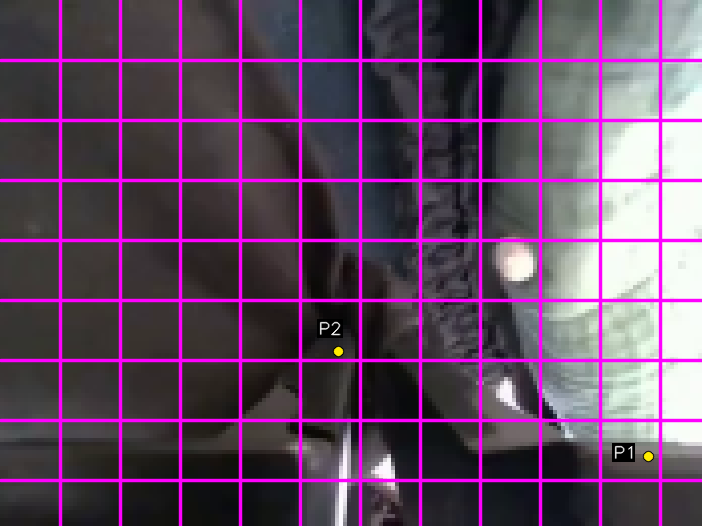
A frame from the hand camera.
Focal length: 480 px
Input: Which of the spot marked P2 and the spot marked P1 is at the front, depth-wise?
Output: spot marked P1
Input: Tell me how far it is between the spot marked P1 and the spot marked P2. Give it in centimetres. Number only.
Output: 5.9
